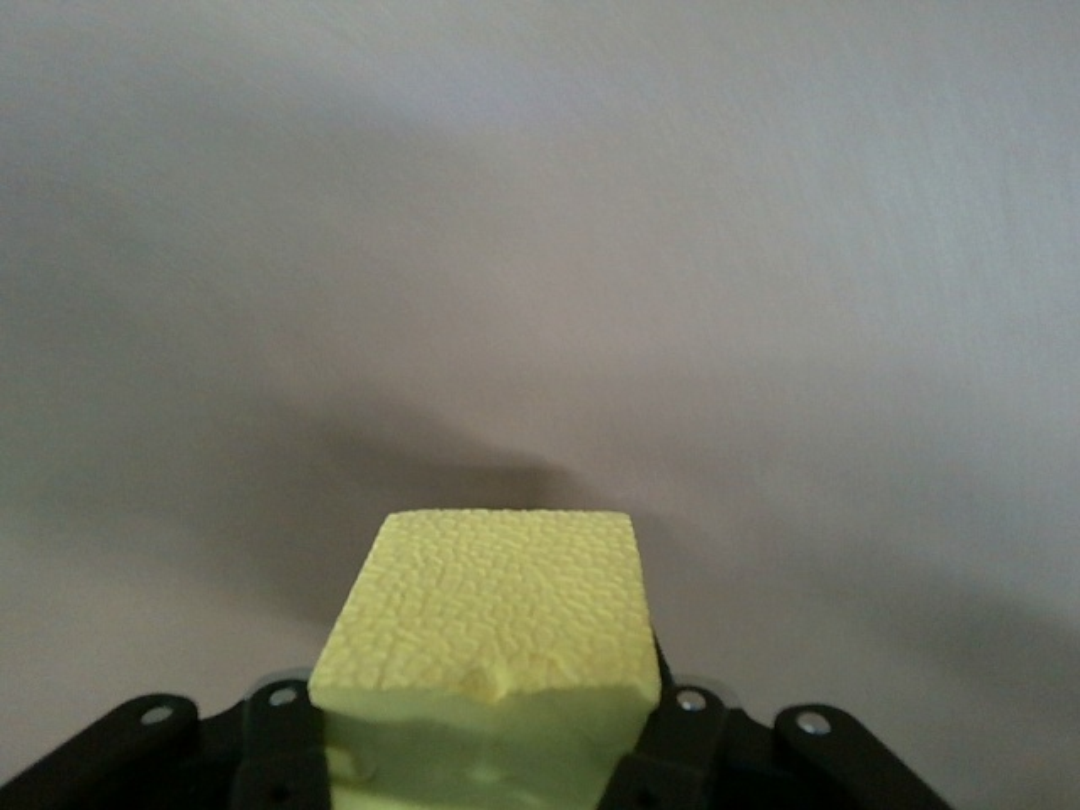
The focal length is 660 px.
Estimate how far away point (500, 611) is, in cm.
11.8
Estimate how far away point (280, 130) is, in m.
0.16
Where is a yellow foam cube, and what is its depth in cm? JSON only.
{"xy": [485, 675], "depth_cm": 10.4}
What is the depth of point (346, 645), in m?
0.11
